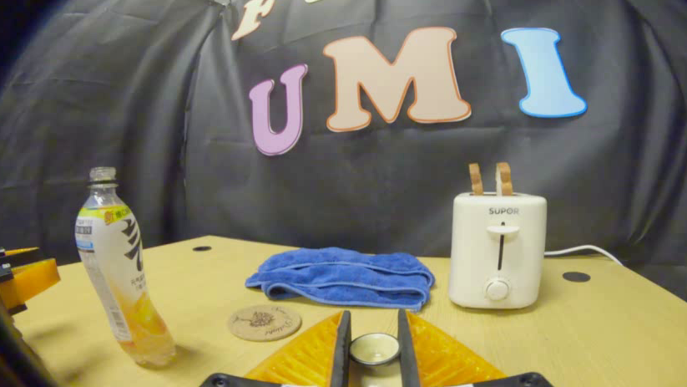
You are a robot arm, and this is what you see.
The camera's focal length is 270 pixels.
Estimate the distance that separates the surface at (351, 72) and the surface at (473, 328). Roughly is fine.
~762 millimetres.
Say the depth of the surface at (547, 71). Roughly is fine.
~479 millimetres.
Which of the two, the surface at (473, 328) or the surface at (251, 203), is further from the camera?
The surface at (251, 203).
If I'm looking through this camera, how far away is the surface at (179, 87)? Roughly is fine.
~984 millimetres.
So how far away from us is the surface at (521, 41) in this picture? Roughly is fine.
~502 millimetres.
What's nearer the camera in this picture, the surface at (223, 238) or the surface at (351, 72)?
The surface at (351, 72).
